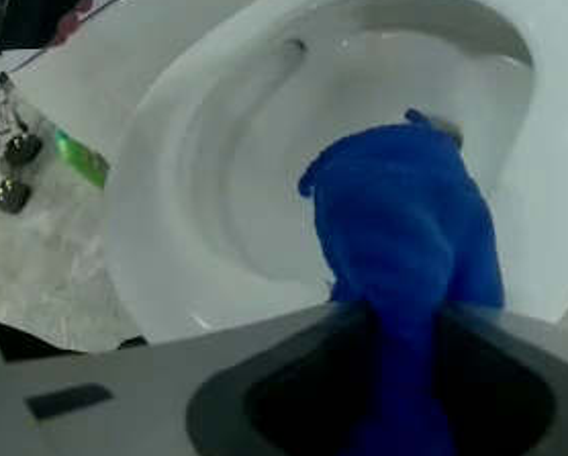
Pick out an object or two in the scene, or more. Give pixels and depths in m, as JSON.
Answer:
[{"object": "cloth", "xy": [405, 244], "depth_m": 0.102}]

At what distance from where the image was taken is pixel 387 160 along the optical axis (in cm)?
11.1

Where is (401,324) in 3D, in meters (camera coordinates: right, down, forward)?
(0.038, 0.034, 0.102)

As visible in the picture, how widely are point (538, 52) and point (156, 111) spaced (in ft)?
1.024

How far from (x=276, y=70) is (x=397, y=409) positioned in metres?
0.330

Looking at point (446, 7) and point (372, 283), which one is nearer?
point (372, 283)

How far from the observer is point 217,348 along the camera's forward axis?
8.4 cm

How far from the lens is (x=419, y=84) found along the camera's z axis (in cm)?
34.4

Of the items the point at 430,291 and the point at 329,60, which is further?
the point at 329,60

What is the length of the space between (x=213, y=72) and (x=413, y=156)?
0.219 metres

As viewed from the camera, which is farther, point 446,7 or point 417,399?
point 446,7

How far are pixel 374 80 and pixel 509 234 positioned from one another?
0.310m

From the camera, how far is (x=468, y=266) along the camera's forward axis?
10.1 cm

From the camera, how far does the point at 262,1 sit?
287 mm

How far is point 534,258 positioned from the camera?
0.111 m

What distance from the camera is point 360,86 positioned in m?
0.363

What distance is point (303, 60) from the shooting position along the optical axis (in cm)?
33.8

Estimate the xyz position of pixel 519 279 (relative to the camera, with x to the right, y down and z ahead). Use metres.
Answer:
(0.101, 0.029, 0.112)
